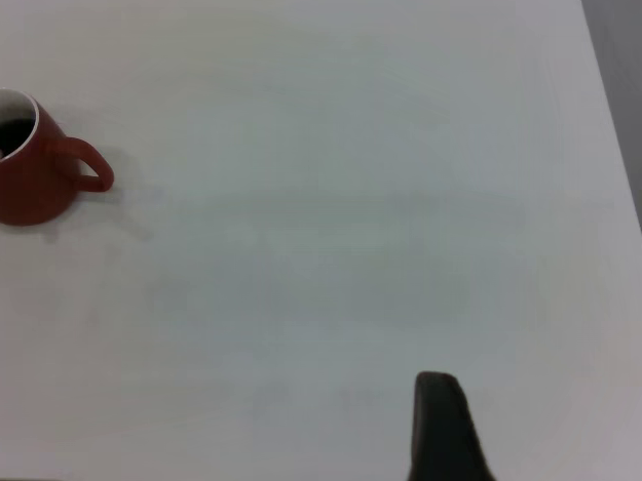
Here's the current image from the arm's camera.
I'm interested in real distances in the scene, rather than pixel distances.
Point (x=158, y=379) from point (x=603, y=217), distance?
39.2 centimeters
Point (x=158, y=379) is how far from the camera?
47.4 centimeters
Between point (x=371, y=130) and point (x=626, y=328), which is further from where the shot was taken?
point (x=371, y=130)
